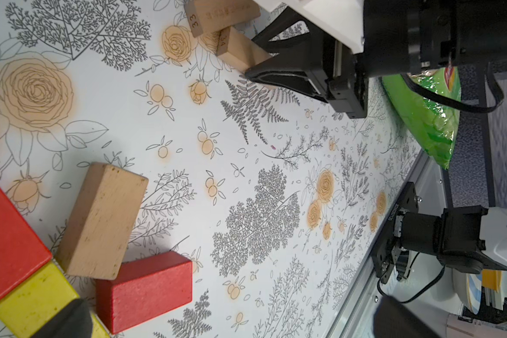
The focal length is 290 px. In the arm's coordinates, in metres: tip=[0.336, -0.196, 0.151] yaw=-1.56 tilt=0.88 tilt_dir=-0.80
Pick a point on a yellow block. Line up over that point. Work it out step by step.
Yellow block: pixel (43, 294)
Where the gripper would land: (112, 249)
Gap right in the picture ~ -0.034 m
Gap up in the picture ~ -0.016 m
Picture right, in the arm's axes = (cos(yaw), sin(yaw)) = (cos(-1.56), sin(-1.56)) = (0.011, -1.000)
Picture up, in the arm's axes = (-sin(yaw), cos(yaw)) = (1.000, 0.011)
Move = gap right * picture right + gap up * picture up = -0.034 * (0.011, -1.000) + (-0.016) * (1.000, 0.011) = (-0.016, 0.034) m
Target = tip + move = (0.336, -0.196) + (-0.016, 0.034) = (0.320, -0.162) m
Distance to move = sqrt((-0.016)**2 + 0.034**2) = 0.038 m
Lined up before the move (within 0.02 m)? 0.038 >= 0.02, so no
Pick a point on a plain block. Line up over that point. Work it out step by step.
Plain block: pixel (109, 198)
Where the gripper would land: (112, 249)
Gap right in the picture ~ -0.004 m
Gap up in the picture ~ 0.028 m
Picture right, in the arm's axes = (cos(yaw), sin(yaw)) = (cos(-1.56), sin(-1.56)) = (0.011, -1.000)
Picture up, in the arm's axes = (-sin(yaw), cos(yaw)) = (1.000, 0.011)
Move = gap right * picture right + gap up * picture up = -0.004 * (0.011, -1.000) + 0.028 * (1.000, 0.011) = (0.028, 0.004) m
Target = tip + move = (0.336, -0.196) + (0.028, 0.004) = (0.364, -0.192) m
Distance to move = sqrt(0.028**2 + 0.004**2) = 0.028 m
Lined up before the move (within 0.02 m)? 0.028 >= 0.02, so no
